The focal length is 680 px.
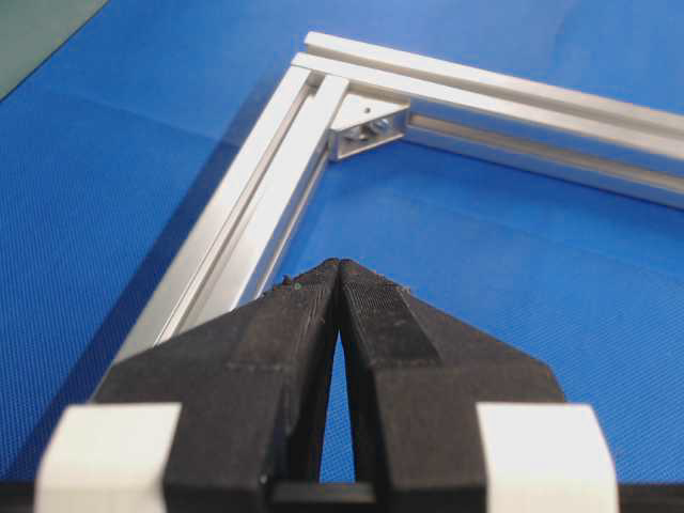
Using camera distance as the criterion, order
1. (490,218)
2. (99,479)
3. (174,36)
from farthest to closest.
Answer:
(174,36), (490,218), (99,479)

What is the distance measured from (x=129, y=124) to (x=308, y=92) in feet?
0.285

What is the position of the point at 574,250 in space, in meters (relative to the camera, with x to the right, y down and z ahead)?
(0.103, -0.001, 0.287)

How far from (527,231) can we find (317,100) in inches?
4.27

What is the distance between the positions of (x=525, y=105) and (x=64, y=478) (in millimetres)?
281

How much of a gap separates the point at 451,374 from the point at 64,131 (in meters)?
0.290

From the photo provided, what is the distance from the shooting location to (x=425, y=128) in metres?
0.319

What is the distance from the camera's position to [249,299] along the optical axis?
9.79 inches

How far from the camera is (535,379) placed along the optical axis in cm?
7.5

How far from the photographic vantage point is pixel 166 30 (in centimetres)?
37.6

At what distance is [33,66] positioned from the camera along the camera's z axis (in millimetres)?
350

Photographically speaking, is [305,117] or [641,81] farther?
[641,81]

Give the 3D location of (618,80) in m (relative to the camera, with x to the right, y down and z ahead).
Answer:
(0.155, -0.092, 0.364)

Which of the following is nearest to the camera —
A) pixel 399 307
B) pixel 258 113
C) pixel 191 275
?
pixel 399 307

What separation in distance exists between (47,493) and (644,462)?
21.8 cm

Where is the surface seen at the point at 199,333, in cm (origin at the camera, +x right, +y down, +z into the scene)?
(-1.8, 1.1, 9.2)

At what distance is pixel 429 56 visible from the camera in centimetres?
37.0

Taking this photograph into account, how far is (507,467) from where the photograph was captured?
0.208ft

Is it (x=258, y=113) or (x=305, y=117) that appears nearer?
(x=305, y=117)

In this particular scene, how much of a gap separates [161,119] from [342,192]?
0.098 metres

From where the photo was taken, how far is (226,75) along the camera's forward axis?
35.2 centimetres

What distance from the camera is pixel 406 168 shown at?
315 millimetres
